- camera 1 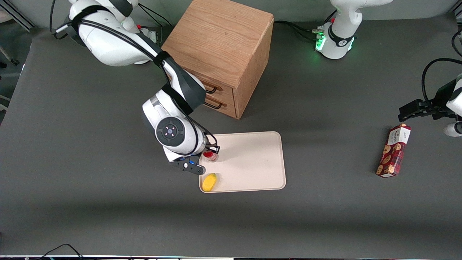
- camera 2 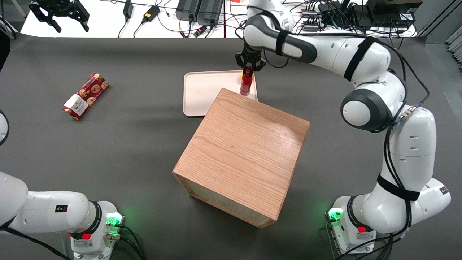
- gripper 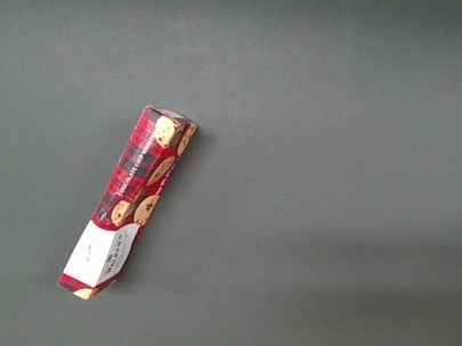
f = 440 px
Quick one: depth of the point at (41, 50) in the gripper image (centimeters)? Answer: The depth is 55.1cm.
